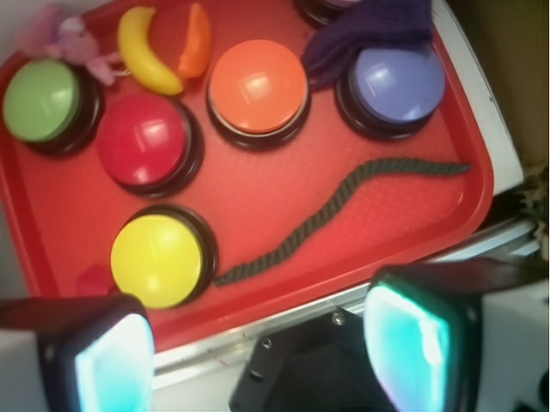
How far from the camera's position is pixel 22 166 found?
0.822 feet

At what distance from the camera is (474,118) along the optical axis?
0.747ft

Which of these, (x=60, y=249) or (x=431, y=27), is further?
(x=60, y=249)

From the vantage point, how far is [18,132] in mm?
219

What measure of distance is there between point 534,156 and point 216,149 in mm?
290

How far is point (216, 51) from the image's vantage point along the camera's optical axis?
0.249m

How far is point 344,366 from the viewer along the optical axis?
0.195 metres

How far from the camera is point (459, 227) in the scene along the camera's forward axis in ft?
0.754

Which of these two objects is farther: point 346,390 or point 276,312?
point 276,312

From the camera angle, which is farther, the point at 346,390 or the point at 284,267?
the point at 284,267

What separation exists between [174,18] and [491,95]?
305 millimetres

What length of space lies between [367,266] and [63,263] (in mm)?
268

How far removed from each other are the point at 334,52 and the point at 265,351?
24.7 centimetres

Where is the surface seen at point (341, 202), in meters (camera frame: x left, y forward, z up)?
(-0.067, 0.236, 0.007)

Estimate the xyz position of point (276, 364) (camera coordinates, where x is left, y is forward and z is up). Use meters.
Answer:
(-0.012, 0.225, -0.125)

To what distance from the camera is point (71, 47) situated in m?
0.210

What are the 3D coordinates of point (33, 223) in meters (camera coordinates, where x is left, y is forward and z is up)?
(0.211, 0.247, -0.012)

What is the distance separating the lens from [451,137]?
241 millimetres

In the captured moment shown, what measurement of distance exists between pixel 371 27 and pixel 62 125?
253 millimetres

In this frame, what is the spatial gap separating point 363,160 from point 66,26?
0.877ft

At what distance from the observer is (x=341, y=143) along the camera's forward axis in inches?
9.62
